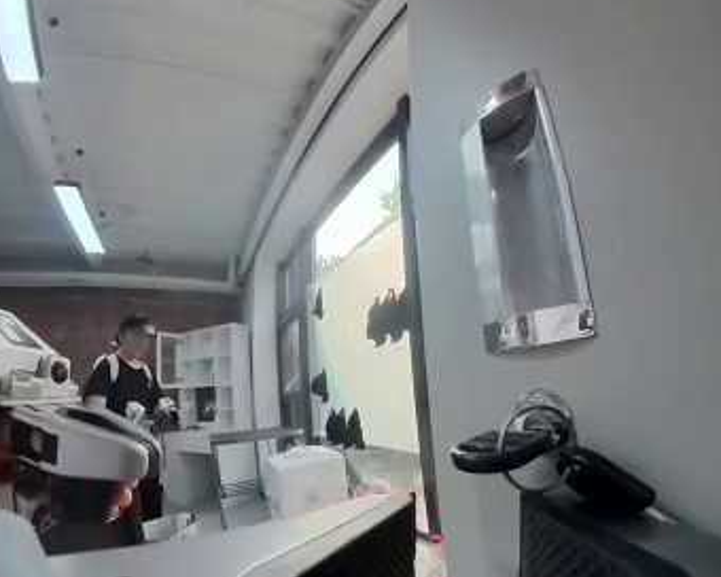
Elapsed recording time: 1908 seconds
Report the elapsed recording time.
1908 seconds

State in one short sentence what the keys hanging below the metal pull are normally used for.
They are used to lock and unlock something.

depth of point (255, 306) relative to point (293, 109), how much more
1.45 m

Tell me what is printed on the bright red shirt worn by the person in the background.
The shirt is black, not red.

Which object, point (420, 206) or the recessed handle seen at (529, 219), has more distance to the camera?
Point (420, 206)

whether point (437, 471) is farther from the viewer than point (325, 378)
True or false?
False

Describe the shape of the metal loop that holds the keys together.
A round ring.

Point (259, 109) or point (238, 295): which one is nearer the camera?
Point (259, 109)

